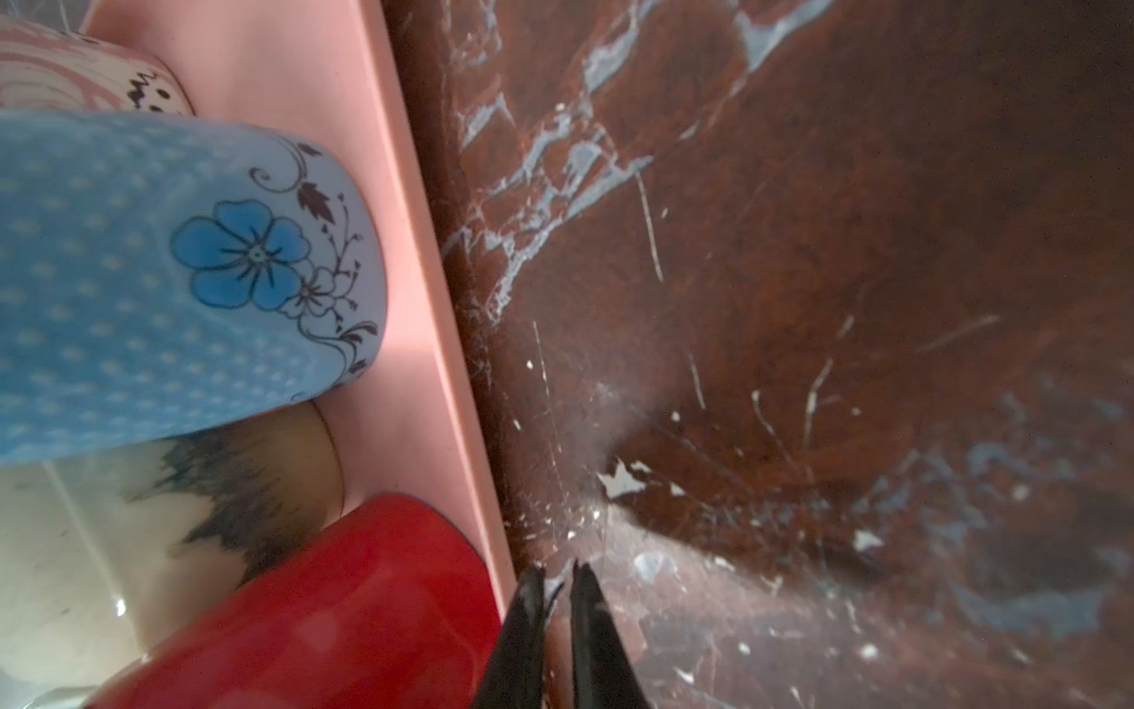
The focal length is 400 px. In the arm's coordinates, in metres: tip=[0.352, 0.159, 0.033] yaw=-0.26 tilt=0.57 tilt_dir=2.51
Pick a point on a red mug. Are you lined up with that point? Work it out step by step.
Red mug: at (338, 613)
Going straight down, the gripper lands at: (589, 527)
Error right in the picture ≈ -0.054 m
Error up in the picture ≈ -0.018 m
Picture right, in the arm's axes = (cos(yaw), sin(yaw)) = (cos(-0.26), sin(-0.26)) = (0.966, -0.257)
Picture up, in the arm's axes = (-sin(yaw), cos(yaw)) = (0.257, 0.966)
Move = error right × picture right + error up × picture up = -0.054 × (0.966, -0.257) + (-0.018) × (0.257, 0.966) = (-0.057, -0.004) m
Target = tip + move = (0.352, 0.159) + (-0.057, -0.004) = (0.295, 0.155) m
Length of the move = √((-0.057)² + (-0.004)²) = 0.057 m
Lined up (within 0.02 m)? 0.057 ≥ 0.02, so no
